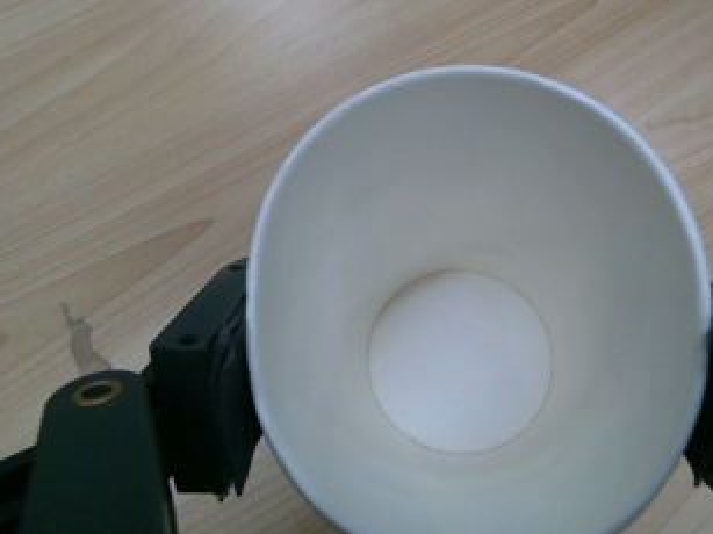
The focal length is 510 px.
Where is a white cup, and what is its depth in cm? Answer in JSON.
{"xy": [479, 284], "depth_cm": 13.4}
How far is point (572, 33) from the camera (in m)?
0.20
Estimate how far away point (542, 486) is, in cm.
8.7
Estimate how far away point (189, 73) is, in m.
0.19
